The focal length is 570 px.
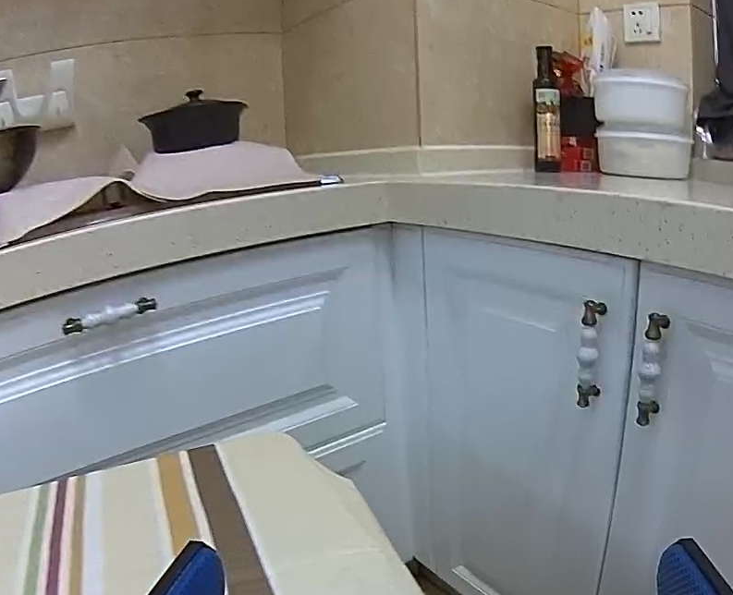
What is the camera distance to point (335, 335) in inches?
32.53

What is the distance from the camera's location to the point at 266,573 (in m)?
0.349

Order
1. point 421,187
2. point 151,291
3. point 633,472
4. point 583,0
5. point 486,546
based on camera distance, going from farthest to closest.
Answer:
point 583,0 > point 486,546 > point 421,187 > point 151,291 > point 633,472

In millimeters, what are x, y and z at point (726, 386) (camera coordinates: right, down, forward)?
(335, 74, 453)

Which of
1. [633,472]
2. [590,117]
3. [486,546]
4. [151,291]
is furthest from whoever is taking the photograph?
[590,117]

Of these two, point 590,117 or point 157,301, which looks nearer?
point 157,301

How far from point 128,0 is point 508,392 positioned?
1109 mm

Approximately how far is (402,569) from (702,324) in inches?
13.93

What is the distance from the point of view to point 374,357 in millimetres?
873

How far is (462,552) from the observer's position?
0.873 metres

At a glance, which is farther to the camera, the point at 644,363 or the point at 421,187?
the point at 421,187

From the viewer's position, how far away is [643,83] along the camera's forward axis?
2.733 feet

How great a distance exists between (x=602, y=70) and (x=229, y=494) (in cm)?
90.0

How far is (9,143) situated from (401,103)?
635 millimetres

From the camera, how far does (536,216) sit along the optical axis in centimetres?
58.6

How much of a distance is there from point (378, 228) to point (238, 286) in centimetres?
22.7

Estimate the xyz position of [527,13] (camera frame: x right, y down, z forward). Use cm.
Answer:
(29.5, -58.0, 101.0)

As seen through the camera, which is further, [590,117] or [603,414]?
[590,117]

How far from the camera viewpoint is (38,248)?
0.553 m

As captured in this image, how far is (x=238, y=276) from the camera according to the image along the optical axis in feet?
2.351

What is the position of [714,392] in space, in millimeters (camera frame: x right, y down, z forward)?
(329, 81, 466)

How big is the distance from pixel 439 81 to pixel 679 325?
61.5cm

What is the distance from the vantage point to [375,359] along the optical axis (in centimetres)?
87.6
